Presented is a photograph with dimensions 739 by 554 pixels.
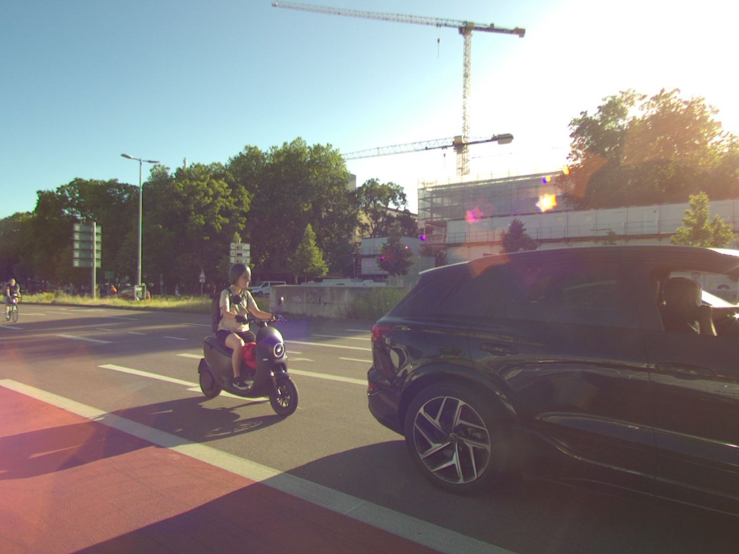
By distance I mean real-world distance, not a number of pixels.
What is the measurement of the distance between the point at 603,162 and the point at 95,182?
6952cm

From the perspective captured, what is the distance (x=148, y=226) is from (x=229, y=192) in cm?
1271

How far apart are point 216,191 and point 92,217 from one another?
24413 millimetres

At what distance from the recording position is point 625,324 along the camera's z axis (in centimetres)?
295

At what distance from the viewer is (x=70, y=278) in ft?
221

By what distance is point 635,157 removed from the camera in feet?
172

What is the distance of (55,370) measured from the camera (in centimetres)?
795

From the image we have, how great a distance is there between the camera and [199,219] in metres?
57.6

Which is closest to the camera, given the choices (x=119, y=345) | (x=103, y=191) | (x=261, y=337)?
(x=261, y=337)

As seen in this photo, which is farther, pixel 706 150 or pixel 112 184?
pixel 112 184

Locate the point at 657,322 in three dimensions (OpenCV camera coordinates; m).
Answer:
(1.59, 0.24, 2.86)

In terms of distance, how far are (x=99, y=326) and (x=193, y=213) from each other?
47490mm

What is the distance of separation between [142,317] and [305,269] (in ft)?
72.3

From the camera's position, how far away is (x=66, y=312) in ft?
79.5

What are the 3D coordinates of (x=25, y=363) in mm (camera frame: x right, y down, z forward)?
(-6478, 1571, 8710)

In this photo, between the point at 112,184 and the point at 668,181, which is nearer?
the point at 668,181

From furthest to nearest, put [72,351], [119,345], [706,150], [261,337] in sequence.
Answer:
[706,150], [119,345], [72,351], [261,337]

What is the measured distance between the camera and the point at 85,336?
1319 cm

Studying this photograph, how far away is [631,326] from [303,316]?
49.5 feet

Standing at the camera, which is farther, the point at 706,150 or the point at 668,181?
the point at 668,181

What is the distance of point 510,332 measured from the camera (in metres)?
3.29

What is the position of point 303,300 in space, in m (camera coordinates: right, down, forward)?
(-2.43, 0.81, 17.58)

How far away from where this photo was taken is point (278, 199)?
7721cm
